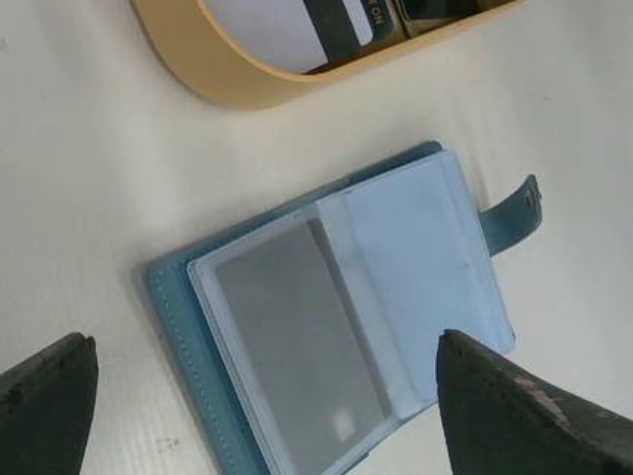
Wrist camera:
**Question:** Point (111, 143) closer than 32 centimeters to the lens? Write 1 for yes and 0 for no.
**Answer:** 1

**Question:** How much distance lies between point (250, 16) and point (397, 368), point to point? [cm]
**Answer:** It comes to 14.5 centimeters.

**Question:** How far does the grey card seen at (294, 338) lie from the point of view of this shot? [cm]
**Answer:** Approximately 22.9 centimeters.

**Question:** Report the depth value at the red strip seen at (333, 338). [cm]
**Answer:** I can't see the red strip here.

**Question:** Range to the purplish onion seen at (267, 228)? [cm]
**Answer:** The camera can't see the purplish onion from here.

